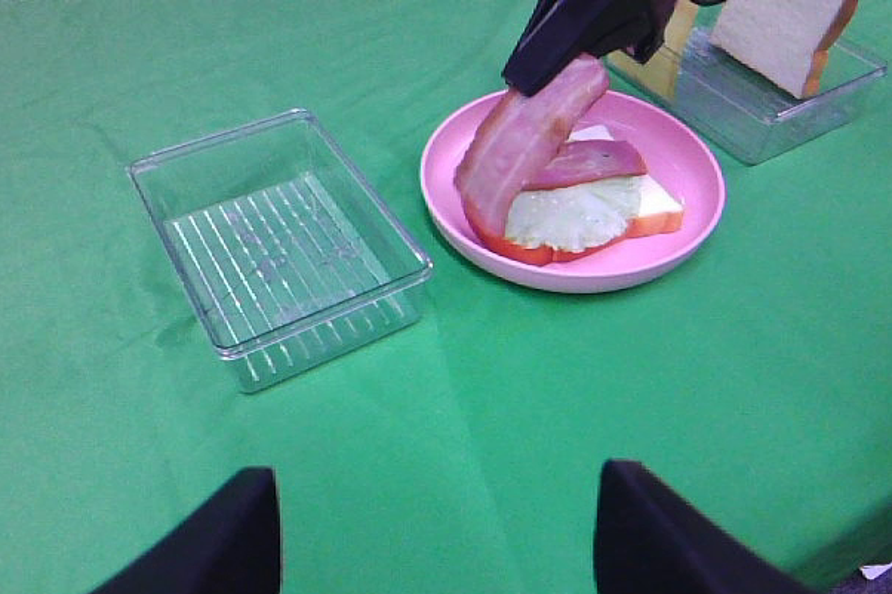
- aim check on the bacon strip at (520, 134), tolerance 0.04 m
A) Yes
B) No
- B
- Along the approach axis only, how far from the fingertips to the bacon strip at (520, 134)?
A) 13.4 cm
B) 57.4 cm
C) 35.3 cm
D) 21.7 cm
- C
